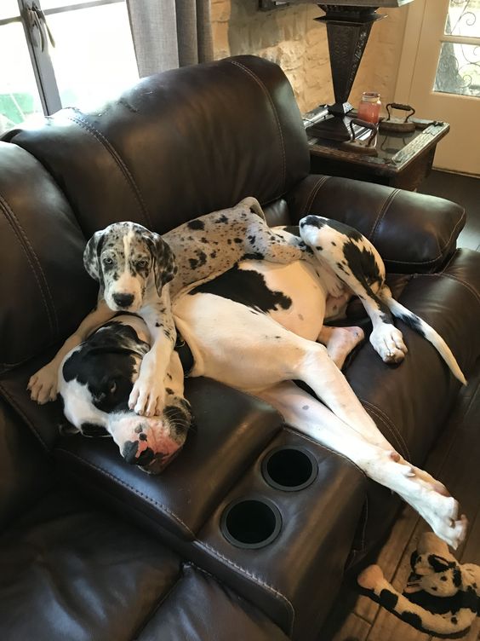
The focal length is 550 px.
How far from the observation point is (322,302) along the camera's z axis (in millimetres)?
1907

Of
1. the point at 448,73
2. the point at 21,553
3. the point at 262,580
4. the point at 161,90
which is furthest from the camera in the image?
the point at 448,73

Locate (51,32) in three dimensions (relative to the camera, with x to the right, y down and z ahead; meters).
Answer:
(-0.73, -1.11, 2.11)

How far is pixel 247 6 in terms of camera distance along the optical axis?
110 inches

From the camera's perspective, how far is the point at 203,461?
47.6 inches

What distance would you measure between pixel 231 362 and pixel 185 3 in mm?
1438

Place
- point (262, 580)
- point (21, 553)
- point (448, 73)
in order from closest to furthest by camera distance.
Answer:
point (262, 580), point (21, 553), point (448, 73)

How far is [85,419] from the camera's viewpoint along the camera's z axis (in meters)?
1.27

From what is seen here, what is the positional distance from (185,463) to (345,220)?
1.28 m

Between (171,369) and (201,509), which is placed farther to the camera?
(171,369)

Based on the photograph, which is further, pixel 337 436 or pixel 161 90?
pixel 161 90

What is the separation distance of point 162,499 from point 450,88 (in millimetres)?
3886

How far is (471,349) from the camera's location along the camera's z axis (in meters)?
1.89

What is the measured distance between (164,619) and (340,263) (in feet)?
3.99

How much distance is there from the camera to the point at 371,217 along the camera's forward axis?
6.84 ft

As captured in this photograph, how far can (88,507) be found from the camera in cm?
138

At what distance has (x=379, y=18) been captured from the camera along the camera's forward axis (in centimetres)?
246

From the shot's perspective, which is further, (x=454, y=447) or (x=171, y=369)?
(x=454, y=447)

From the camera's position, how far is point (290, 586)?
3.47ft

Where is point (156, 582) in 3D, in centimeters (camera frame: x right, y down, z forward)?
(-18, 56, 117)

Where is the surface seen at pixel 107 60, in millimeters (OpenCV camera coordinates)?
(-588, -1151, 2428)

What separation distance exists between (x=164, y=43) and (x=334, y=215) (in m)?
0.91

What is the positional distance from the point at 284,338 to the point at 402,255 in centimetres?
72
